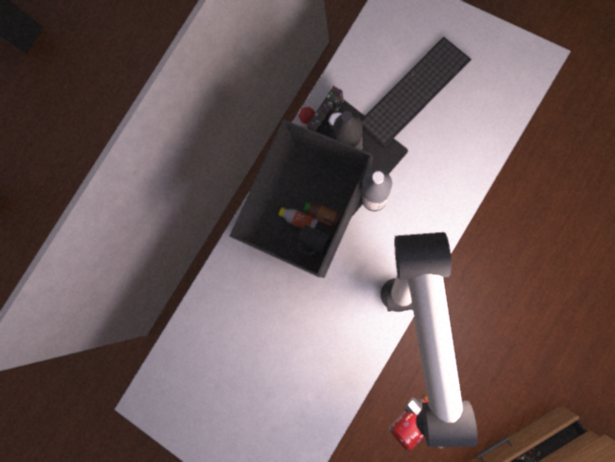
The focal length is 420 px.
Need depth of the box at x=326, y=110 from the camera.
Answer: 4.7 feet from the camera.
Estimate the camera's range to the keyboard at x=414, y=91.
Answer: 4.8 feet, roughly.
how far away is the bottle at x=376, y=190 from the camera in this shot
Answer: 3.9 feet from the camera.
